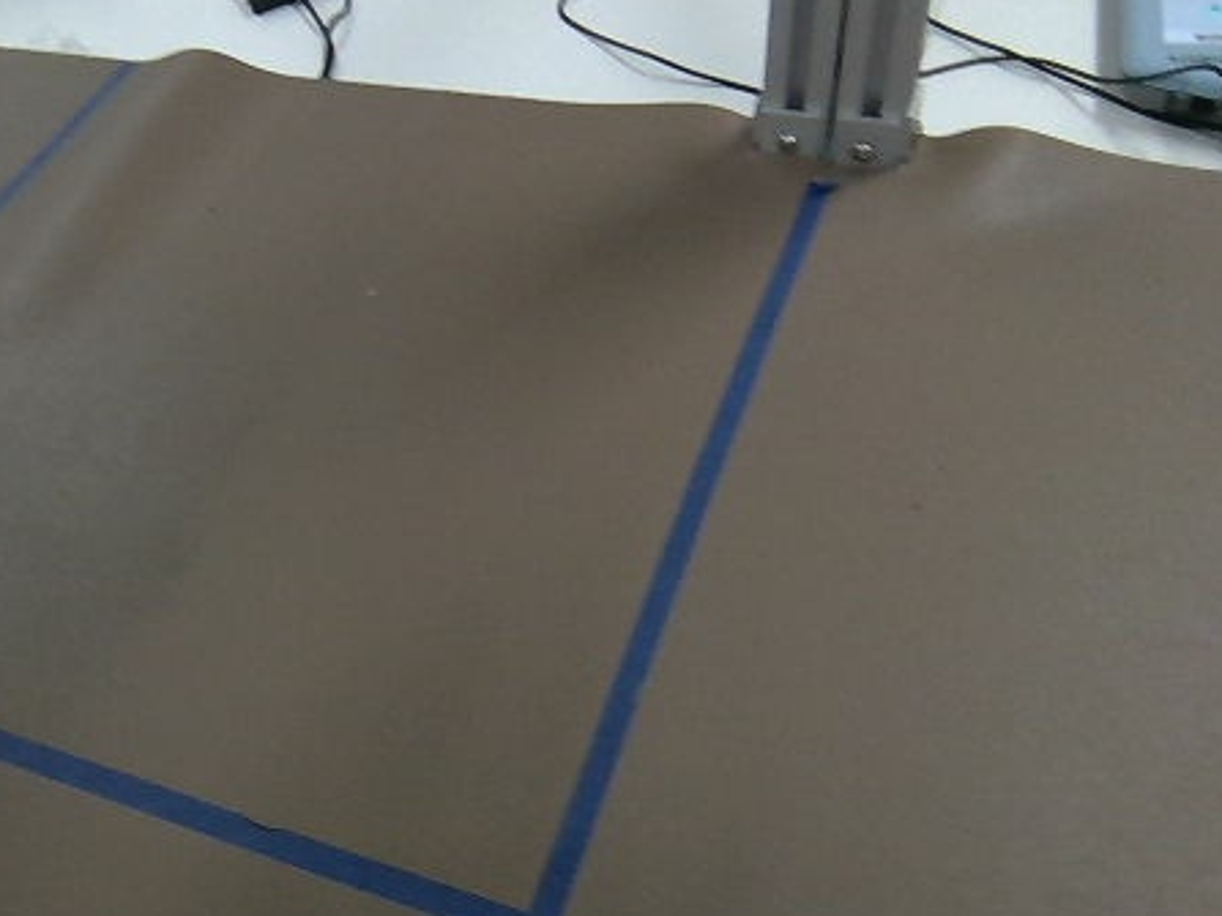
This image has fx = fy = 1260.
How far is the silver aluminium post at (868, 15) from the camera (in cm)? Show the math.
Actual size ≈ 6.5 cm
Opposite edges: (768, 5), (931, 22)
Size in the image = √((931 − 768)² + (22 − 5)²) = 164 px
Distance = focal length × actual size ÷ size in the image = 1260 × 6.5 ÷ 164 = 49.9 cm
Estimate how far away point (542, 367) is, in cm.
51.4
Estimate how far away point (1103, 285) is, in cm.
49.5
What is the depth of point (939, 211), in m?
0.536
